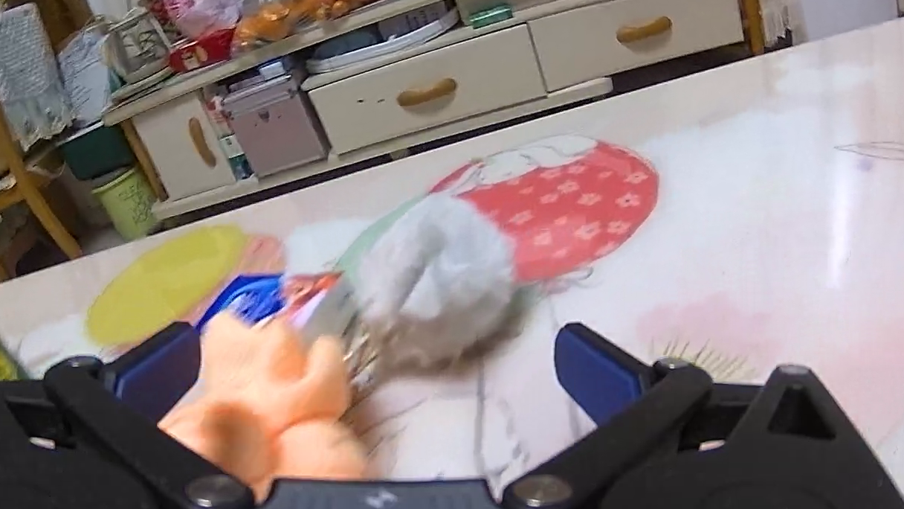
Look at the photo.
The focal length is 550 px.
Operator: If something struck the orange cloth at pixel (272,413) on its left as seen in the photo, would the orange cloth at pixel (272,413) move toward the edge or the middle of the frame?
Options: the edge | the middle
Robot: the middle
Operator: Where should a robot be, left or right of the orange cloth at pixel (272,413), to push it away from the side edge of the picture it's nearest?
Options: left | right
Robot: left
